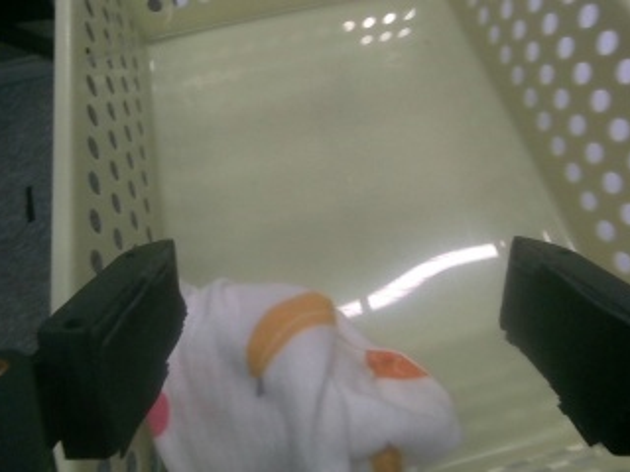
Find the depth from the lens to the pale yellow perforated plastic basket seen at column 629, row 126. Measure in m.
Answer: Depth: 0.166 meters.
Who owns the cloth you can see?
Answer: I can't tell from the photo.
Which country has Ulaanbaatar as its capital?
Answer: Mongolia
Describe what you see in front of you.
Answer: I see the inside of a pale yellow plastic basket with rows of holes in its sides. A crumpled white cloth with orange and pink patches lies in it near my dark gripper fingers, and light reflects off the smooth bottom. Some dark grey floor shows outside the basket on the left.
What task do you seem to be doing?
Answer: I seem to be picking up a cloth from a basket or putting it in there.
